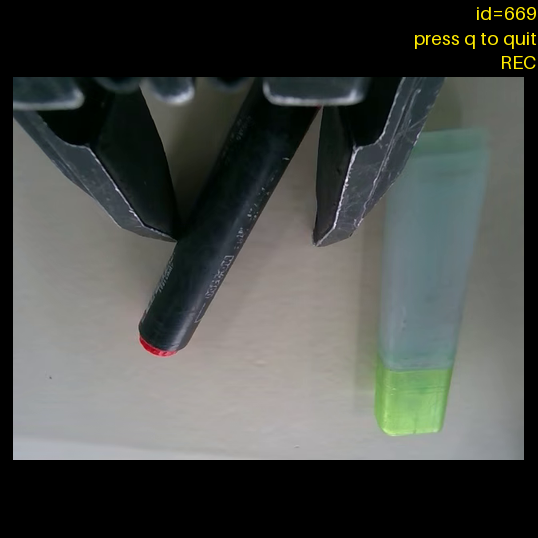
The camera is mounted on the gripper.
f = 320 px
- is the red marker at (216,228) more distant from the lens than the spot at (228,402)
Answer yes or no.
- No.
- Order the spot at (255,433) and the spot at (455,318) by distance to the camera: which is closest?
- The spot at (455,318).
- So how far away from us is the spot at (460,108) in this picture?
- ~0.087 m.
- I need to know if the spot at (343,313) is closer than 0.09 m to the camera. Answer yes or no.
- No.
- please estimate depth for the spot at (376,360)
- ~0.123 m.
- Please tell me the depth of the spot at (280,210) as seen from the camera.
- ~0.101 m.
